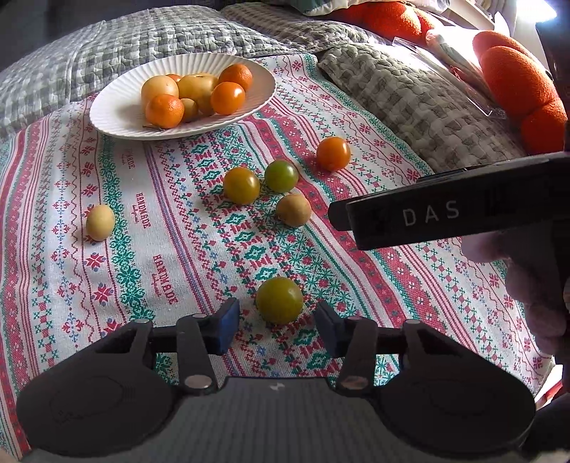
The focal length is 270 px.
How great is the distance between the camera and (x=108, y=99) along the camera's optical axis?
22.9 cm

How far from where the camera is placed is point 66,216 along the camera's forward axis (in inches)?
7.13

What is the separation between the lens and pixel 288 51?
346 millimetres

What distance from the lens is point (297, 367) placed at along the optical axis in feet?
0.491

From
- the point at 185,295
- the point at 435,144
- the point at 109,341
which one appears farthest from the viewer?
the point at 435,144

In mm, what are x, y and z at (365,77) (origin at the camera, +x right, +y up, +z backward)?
(133, 252, -328)

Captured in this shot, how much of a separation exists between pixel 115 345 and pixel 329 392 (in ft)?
0.239

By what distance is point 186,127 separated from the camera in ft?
0.749

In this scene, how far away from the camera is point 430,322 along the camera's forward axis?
0.175 metres

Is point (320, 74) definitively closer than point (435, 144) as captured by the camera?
No

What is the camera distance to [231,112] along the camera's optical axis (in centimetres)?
23.4

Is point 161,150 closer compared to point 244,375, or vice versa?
point 244,375

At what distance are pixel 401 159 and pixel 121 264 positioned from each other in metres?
0.296

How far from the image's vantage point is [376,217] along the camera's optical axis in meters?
0.098

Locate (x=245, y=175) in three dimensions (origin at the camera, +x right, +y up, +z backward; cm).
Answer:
(-2.5, 5.3, -20.2)

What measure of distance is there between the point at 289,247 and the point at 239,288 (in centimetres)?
5.0

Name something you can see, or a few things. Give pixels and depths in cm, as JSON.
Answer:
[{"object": "patterned cloth", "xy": [177, 249], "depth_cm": 18.4}, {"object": "white ribbed plate", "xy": [118, 118], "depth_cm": 22.2}, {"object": "orange tomato", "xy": [333, 152], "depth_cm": 23.0}, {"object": "yellow-green tomato", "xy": [241, 185], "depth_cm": 20.0}, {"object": "tan round fruit", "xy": [293, 210], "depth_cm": 19.1}, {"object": "green tomato", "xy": [281, 176], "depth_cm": 21.1}]

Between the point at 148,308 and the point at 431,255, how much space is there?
0.757ft
